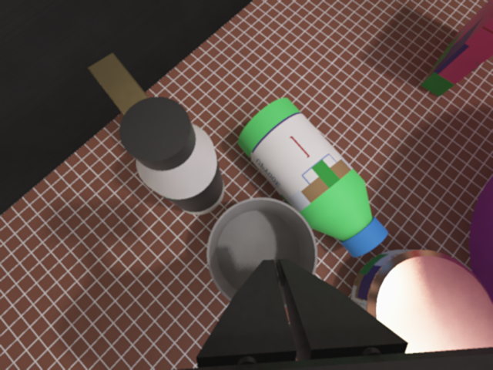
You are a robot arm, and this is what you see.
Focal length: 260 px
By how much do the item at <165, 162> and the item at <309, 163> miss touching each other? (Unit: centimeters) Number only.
2.4

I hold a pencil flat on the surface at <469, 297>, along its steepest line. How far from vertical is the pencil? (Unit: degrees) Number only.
90

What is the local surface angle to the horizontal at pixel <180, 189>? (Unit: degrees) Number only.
69

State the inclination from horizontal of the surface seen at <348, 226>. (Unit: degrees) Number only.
41

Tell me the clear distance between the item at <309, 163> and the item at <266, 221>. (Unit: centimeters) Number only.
0.4

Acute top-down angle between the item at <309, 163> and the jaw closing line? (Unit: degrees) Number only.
55

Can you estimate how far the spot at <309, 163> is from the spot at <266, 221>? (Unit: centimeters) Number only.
6.1

